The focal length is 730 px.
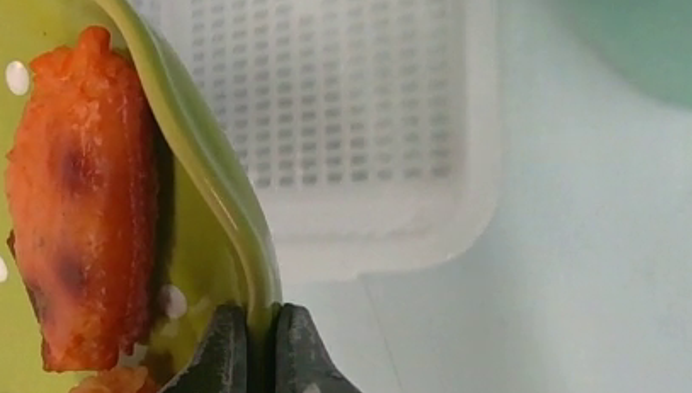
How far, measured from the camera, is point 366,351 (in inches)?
16.81

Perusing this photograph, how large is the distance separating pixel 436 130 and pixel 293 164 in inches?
3.56

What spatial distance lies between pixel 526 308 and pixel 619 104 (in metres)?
0.113

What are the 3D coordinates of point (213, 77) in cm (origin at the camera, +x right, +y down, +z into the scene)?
(-8.8, -7.7, 47.5)

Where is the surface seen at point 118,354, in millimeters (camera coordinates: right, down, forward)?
(-48, 33, 147)

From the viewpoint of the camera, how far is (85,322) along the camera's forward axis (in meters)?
0.141

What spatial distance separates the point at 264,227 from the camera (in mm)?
131

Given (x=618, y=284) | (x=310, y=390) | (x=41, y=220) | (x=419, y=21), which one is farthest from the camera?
(x=419, y=21)

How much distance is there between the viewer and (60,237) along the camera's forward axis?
13.7cm

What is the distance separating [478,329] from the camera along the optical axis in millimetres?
402

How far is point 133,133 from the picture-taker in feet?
0.433

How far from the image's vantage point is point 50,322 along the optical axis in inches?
5.79

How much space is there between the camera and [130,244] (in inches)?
5.39

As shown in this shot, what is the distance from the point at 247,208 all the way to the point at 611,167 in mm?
294

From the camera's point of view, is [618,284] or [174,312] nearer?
[174,312]

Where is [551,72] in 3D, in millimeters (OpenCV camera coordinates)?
(105, -64, 395)

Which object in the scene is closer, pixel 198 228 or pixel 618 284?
pixel 198 228

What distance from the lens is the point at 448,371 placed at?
1.336 ft

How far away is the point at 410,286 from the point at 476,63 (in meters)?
0.155

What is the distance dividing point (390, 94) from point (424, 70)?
0.076 feet

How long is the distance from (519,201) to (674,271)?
8.0cm

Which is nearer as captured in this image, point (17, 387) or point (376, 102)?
point (17, 387)

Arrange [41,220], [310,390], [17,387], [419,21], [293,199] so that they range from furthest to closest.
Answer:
[293,199]
[419,21]
[17,387]
[41,220]
[310,390]
